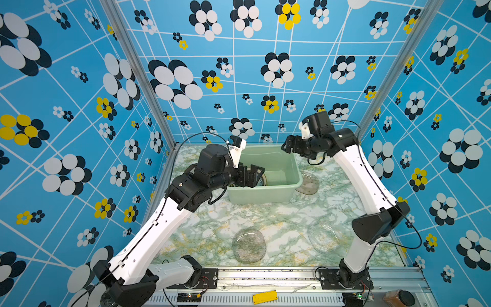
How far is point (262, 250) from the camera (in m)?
0.817
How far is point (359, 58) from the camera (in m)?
0.865
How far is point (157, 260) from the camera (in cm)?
80.2
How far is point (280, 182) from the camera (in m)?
1.035
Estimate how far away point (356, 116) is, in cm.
109.7
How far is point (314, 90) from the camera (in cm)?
98.7
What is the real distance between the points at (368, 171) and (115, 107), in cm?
92.4
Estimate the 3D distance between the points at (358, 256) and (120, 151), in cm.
96.9
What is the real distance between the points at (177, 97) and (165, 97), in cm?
6.3
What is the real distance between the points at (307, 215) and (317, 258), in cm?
19.2
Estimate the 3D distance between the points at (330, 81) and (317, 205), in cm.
63.0
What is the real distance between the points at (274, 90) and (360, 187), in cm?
68.6
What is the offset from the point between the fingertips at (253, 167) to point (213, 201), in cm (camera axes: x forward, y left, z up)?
-10.7, 11.5, -9.4
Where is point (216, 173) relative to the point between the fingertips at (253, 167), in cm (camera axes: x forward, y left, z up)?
-17.0, 9.5, -0.9
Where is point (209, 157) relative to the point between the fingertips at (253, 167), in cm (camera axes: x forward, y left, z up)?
-21.0, 10.5, 3.0
